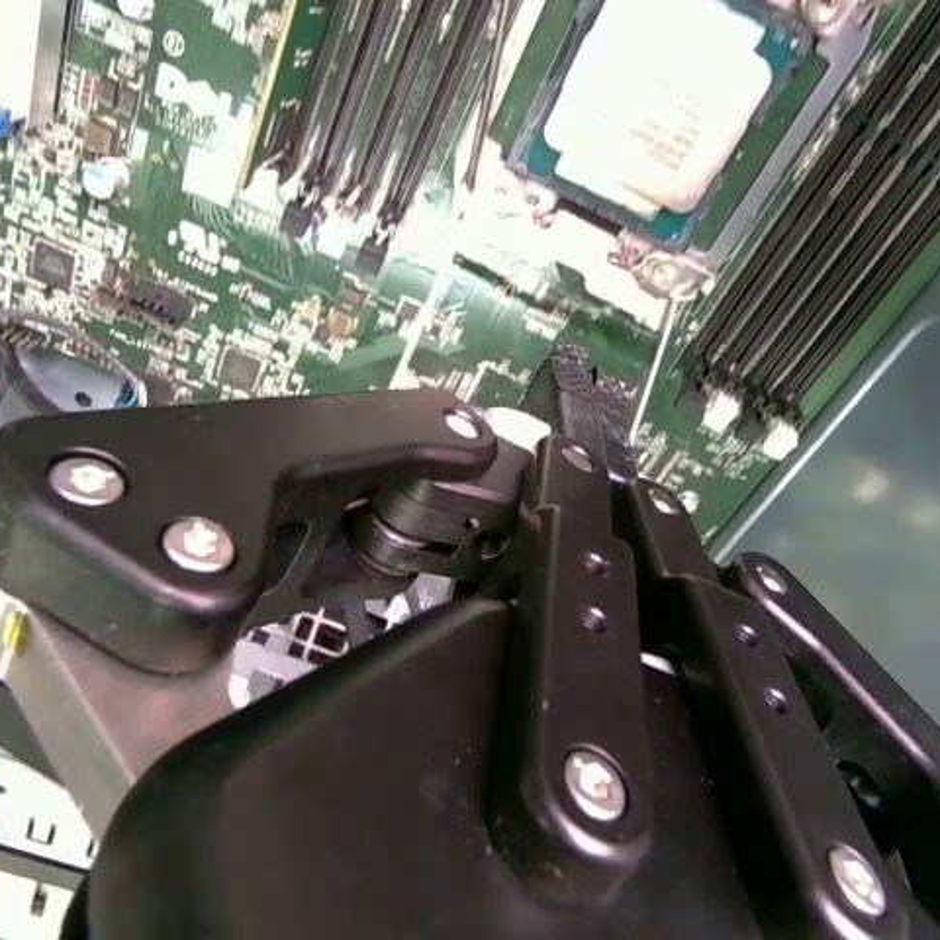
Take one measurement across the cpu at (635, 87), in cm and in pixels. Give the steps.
Actual span ≈ 4.3 cm
Edges: (578, 56), (736, 142)
Span in pixels = √((736 - 578)² + (142 - 56)²) = 180 px
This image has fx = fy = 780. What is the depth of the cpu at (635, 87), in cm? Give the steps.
Distance from the camera = focal length · actual span / span in pixels = 780 · 4.3 / 180 = 18.6 cm
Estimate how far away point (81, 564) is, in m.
0.065
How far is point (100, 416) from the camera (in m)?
0.079
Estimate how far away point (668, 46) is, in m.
0.175
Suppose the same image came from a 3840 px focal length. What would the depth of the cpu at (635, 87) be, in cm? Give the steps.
Distance from the camera = focal length · actual span / span in pixels = 3840 · 4.3 / 180 = 91.7 cm
